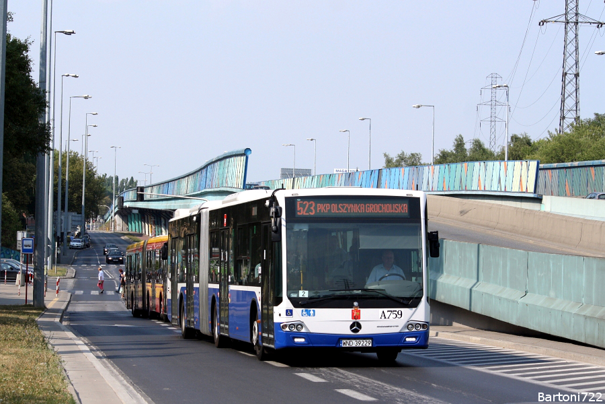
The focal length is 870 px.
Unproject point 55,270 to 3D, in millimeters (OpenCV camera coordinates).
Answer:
(-19091, 5273, 67312)

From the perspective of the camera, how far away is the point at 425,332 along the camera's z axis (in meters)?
13.6

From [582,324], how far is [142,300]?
20.5 meters

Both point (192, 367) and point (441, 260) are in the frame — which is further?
point (441, 260)

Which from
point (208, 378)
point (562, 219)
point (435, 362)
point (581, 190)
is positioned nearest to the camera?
point (208, 378)

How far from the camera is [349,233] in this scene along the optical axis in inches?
535

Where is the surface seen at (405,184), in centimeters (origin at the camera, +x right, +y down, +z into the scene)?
(710, -118, 5991)

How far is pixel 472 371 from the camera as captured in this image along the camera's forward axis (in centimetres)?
1326

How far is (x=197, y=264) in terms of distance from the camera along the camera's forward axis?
2028 centimetres

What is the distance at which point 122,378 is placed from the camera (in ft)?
40.2

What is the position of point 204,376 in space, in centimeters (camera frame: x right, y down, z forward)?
(-143, 253, 1263)

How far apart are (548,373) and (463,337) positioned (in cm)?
733

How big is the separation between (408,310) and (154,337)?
10123mm

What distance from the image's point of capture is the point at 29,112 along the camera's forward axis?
27.2 m

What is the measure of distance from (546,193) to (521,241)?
38.7 feet

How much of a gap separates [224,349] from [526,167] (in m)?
32.9

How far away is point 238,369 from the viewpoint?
532 inches

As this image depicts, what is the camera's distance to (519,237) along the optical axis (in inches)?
1602

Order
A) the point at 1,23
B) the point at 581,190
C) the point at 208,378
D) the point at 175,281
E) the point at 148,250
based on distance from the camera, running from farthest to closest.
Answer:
1. the point at 581,190
2. the point at 148,250
3. the point at 175,281
4. the point at 1,23
5. the point at 208,378

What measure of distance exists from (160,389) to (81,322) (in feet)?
62.3

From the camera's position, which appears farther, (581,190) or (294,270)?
(581,190)

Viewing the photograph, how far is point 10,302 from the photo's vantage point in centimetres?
3806

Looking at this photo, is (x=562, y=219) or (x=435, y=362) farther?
(x=562, y=219)
